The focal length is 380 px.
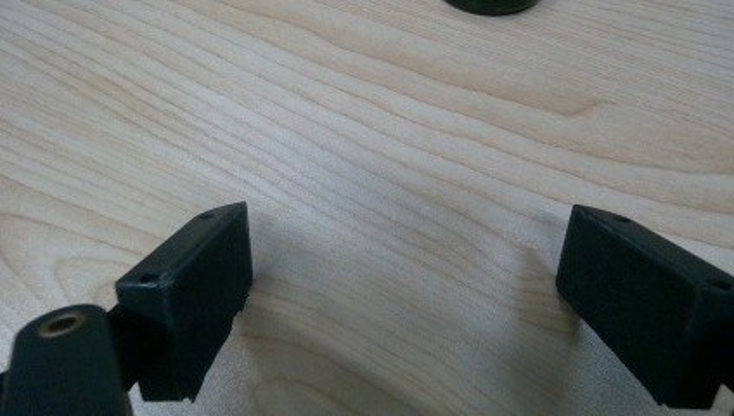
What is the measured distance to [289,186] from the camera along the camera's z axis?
11.5cm

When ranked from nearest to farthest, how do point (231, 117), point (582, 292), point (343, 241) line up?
point (582, 292), point (343, 241), point (231, 117)

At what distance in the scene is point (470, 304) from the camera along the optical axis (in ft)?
0.324

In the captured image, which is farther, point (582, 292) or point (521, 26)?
point (521, 26)

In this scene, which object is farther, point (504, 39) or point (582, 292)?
point (504, 39)

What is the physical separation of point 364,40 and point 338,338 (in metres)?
0.110

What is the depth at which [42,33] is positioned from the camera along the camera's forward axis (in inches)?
5.86

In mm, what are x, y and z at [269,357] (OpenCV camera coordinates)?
(-24, 37, 93)

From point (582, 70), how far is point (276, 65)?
0.113m

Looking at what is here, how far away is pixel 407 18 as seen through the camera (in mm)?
151

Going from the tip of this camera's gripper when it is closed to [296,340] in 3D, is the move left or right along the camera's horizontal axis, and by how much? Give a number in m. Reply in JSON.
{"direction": "left", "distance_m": 0.026}

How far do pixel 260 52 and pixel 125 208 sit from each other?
7.4 cm

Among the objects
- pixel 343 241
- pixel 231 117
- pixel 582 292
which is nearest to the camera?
pixel 582 292

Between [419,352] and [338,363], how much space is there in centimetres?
2.0

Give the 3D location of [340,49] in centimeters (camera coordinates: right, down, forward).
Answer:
(-1.0, -6.0, 14.3)

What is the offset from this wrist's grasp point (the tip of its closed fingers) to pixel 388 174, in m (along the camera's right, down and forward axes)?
(-0.002, -0.017, 0.005)

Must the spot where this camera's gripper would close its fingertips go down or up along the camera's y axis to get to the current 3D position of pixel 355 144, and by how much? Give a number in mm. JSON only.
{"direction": "up", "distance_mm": 27}

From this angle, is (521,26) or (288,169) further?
(521,26)

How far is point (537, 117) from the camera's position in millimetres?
127

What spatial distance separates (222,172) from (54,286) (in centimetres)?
5.4

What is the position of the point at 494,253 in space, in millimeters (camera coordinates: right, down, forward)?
(36, 13, 105)

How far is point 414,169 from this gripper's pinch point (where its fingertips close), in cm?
2.0

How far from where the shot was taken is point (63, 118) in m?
0.129

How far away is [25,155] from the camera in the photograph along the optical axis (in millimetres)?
122

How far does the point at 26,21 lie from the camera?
152 mm

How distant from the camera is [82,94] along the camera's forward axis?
0.439 ft

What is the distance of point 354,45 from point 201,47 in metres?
0.059
